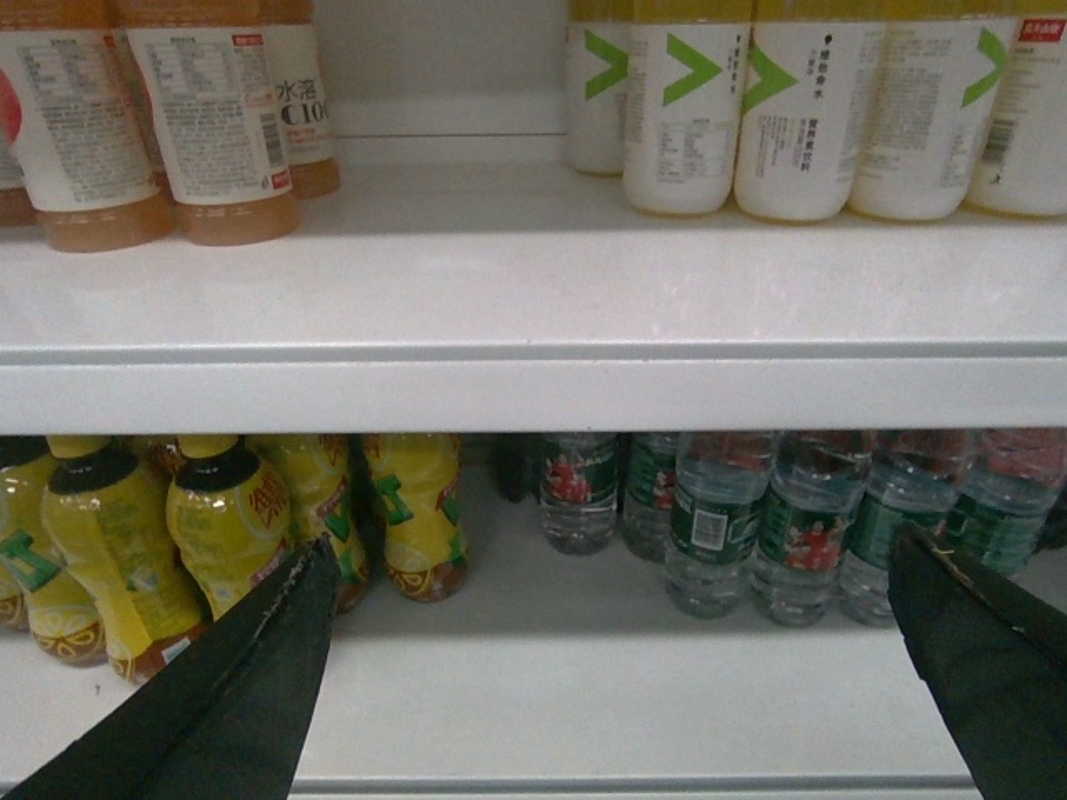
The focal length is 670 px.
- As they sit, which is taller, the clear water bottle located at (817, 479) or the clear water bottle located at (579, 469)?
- the clear water bottle located at (817, 479)
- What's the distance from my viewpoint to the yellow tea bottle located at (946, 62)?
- roughly 33.0 cm
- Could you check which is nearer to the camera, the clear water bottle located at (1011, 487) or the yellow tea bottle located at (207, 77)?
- the yellow tea bottle
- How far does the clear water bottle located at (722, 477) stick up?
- roughly 16.1 cm
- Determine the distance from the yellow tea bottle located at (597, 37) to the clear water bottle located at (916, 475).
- roughly 35.9 cm
